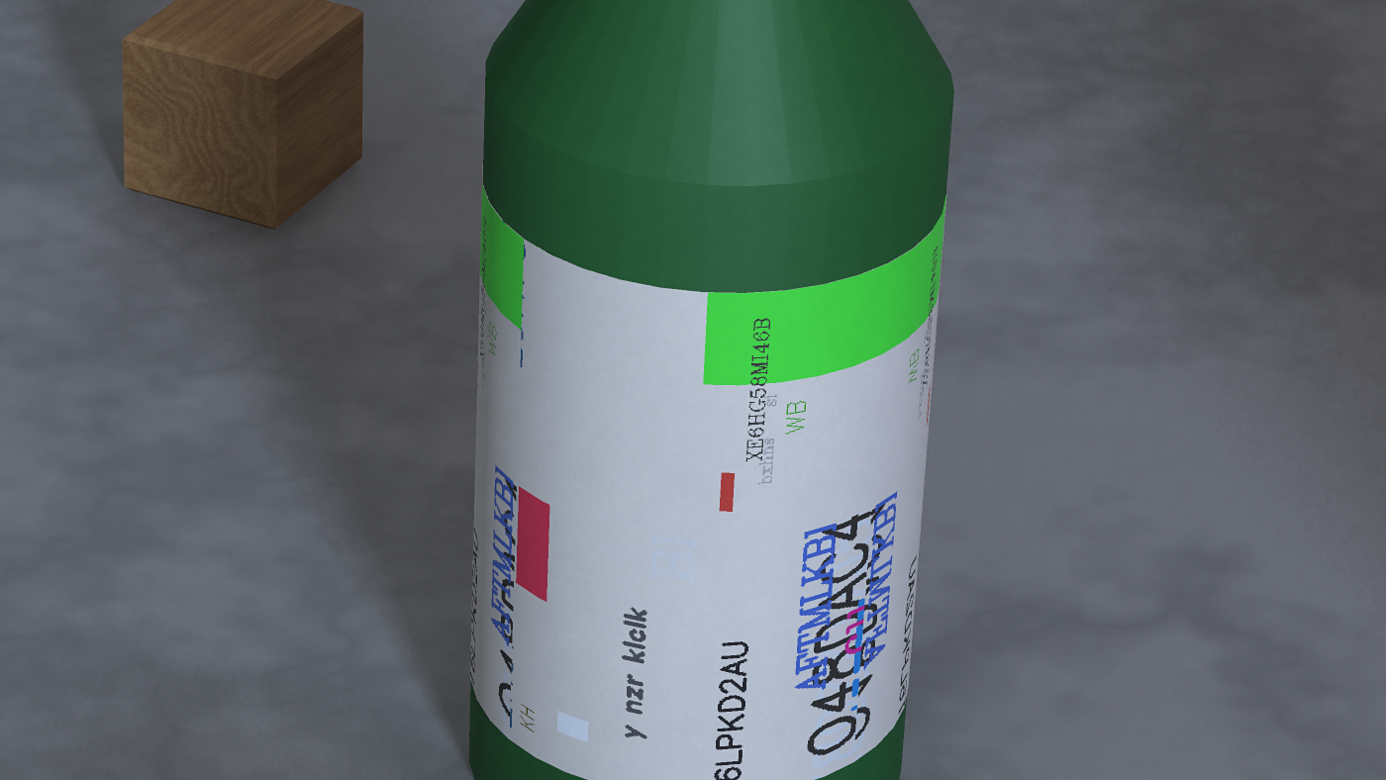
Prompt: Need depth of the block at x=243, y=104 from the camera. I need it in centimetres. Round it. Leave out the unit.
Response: 86

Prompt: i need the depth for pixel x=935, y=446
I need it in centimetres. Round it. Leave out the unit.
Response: 82

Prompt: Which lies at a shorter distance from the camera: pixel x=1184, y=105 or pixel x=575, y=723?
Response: pixel x=575, y=723

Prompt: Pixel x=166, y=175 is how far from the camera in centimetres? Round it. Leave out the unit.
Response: 88

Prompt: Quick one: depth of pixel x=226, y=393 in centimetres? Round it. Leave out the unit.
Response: 82

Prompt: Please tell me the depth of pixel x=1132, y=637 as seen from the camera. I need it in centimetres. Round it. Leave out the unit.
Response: 77

